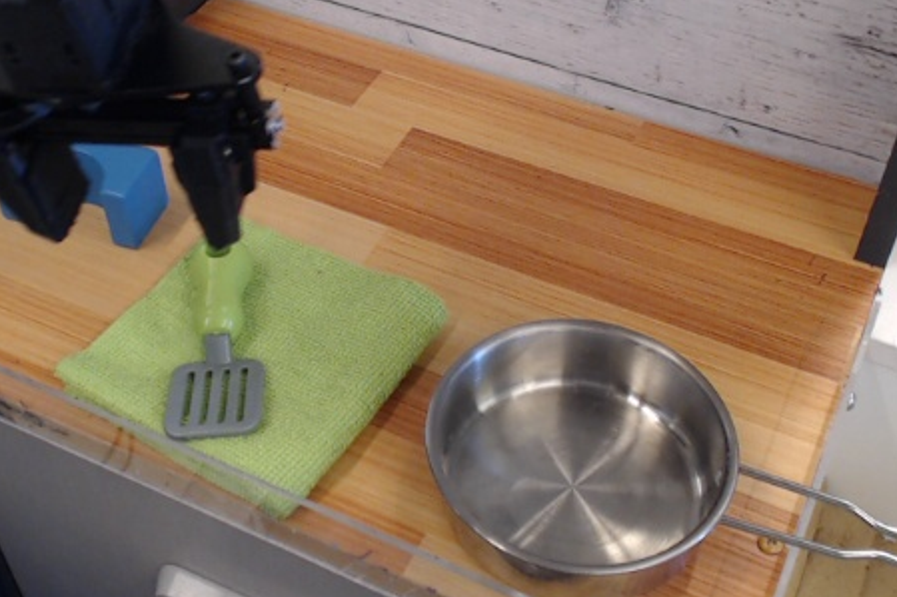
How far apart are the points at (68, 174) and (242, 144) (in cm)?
7.4
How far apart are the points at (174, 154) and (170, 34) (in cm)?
3.2
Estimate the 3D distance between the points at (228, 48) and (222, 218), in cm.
5.3
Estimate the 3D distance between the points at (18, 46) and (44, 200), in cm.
6.8
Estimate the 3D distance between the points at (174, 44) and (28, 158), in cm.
6.3
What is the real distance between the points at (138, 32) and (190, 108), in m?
0.026
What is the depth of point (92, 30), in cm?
30.4
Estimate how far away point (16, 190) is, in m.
0.352
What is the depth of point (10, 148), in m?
0.341
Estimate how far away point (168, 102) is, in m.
0.336
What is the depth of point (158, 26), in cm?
32.8
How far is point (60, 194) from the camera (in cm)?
37.2
